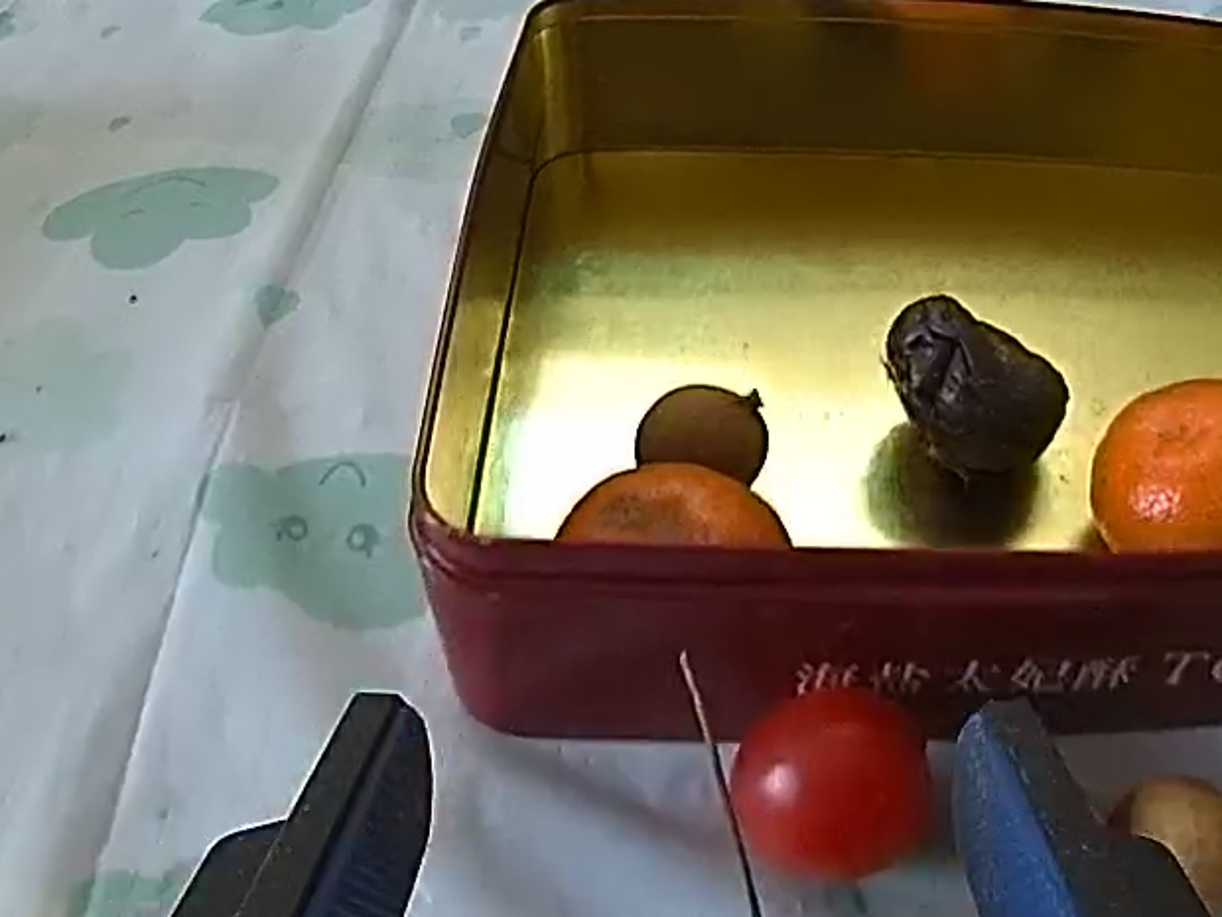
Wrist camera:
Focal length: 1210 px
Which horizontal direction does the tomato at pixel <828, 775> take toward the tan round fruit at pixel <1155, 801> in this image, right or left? right
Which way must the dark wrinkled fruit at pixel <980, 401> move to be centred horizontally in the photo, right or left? left
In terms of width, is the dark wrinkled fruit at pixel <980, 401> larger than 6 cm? nope
